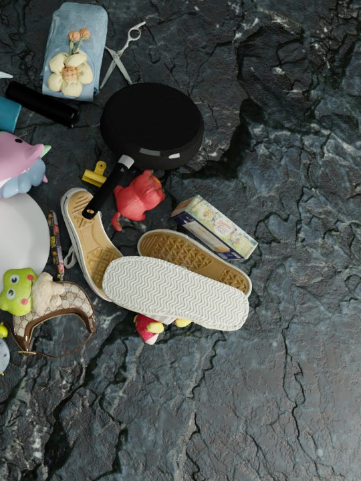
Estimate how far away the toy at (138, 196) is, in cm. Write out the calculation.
Opposite edges: (111, 223), (164, 193)
Physical size across the view: about 11.8 cm
Size in the image = sqrt((164 - 111)^2 + (223 - 193)^2) = 61 px
Focal length: about 610 px
Depth = focal length * physical size / size in the image = 610 * 11.8 / 61 = 118.0 cm
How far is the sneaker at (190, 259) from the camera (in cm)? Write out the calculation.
Opposite edges: (139, 239), (251, 283)
Physical size across the view: about 23.7 cm
Size in the image = sqrt((251 - 139)^2 + (283 - 239)^2) = 120 px
Depth = focal length * physical size / size in the image = 610 * 23.7 / 120 = 120.5 cm
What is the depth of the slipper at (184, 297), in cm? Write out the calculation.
Opposite edges: (105, 270), (247, 317)
Physical size across the view: about 27.9 cm
Size in the image = sqrt((247 - 105)^2 + (317 - 270)^2) = 150 px
Depth = focal length * physical size / size in the image = 610 * 27.9 / 150 = 113.5 cm
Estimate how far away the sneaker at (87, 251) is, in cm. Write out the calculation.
Opposite edges: (60, 199), (112, 301)
Physical size across the view: about 21.9 cm
Size in the image = sqrt((112 - 60)^2 + (301 - 199)^2) = 114 px
Depth = focal length * physical size / size in the image = 610 * 21.9 / 114 = 117.2 cm
